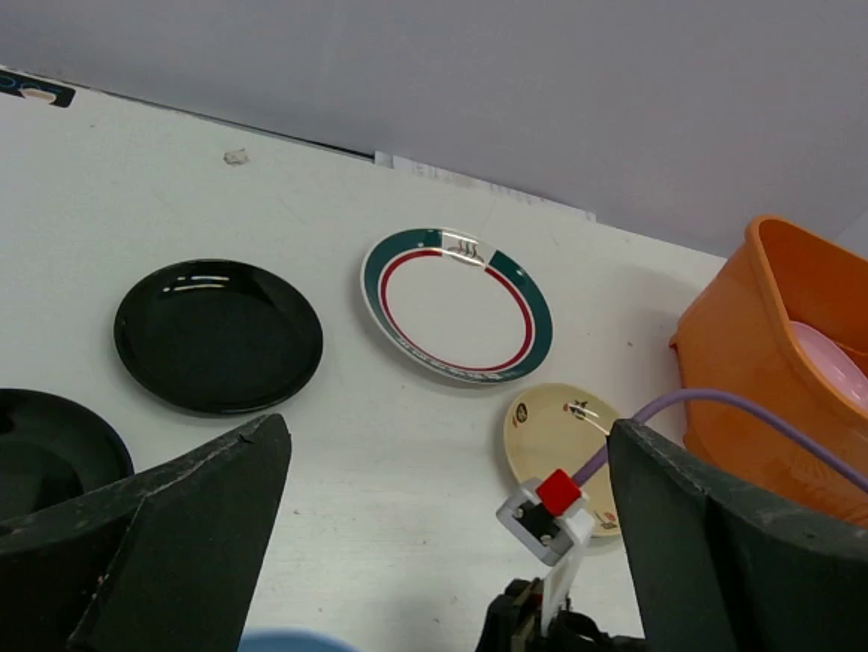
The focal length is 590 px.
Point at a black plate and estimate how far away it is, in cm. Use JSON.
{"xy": [218, 335], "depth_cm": 46.0}
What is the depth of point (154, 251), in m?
0.493
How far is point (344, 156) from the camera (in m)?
0.674
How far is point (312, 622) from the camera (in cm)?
37.0
